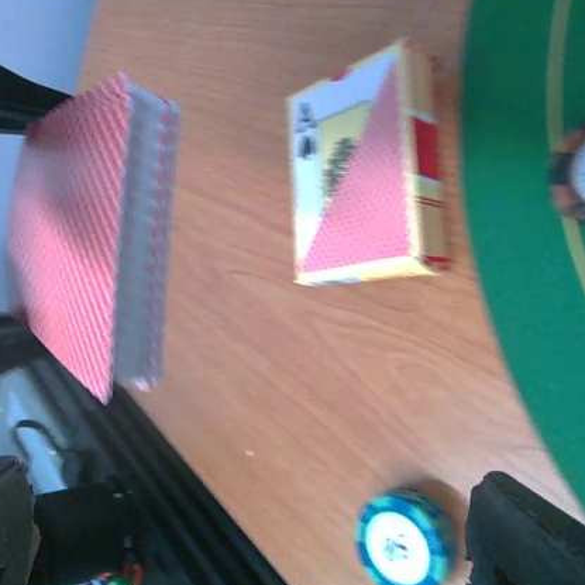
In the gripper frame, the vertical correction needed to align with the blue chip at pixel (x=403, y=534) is 4.0 inches down.
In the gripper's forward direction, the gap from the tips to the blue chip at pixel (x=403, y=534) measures 3.2 inches.
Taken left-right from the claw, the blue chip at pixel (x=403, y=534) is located 2.3 inches right.
